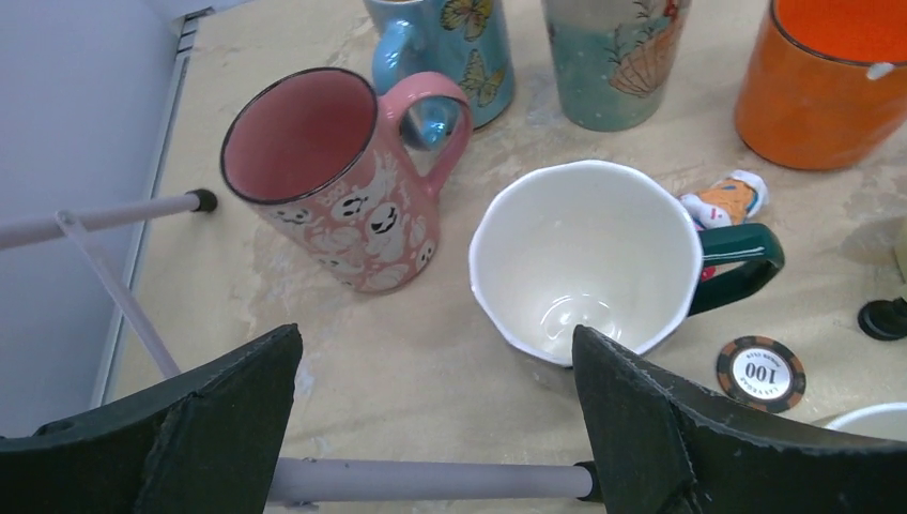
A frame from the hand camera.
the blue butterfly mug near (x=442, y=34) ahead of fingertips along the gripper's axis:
20.5 cm
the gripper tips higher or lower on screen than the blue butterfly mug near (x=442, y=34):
lower
